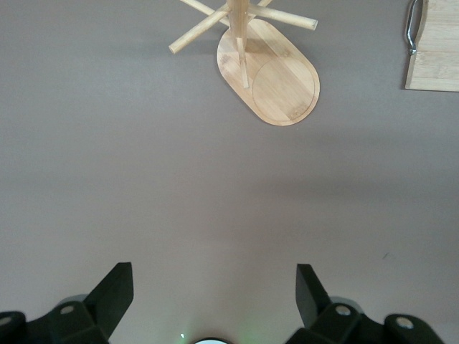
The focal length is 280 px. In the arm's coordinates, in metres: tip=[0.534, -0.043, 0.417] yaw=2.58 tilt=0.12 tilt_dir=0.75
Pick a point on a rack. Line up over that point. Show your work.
Rack: at (269, 68)
Going straight down, the gripper lands at: (233, 163)
Gap right in the image: about 0.071 m
Gap up in the image: about 0.183 m
Image right, in the arm's axes = (cos(yaw), sin(yaw)) = (cos(2.58), sin(2.58)) = (-0.846, 0.533)
Image up, in the arm's axes = (-sin(yaw), cos(yaw)) = (-0.533, -0.846)
Move = gap right * image right + gap up * image up = 0.071 * (-0.846, 0.533) + 0.183 * (-0.533, -0.846) = (-0.158, -0.117) m
New position = tip + move = (0.534, -0.043) + (-0.158, -0.117) = (0.376, -0.160) m
Distance to move = sqrt((-0.158)^2 + (-0.117)^2) = 0.197 m
Lined up before moving (within 0.02 m)? 0.197 >= 0.02, so no
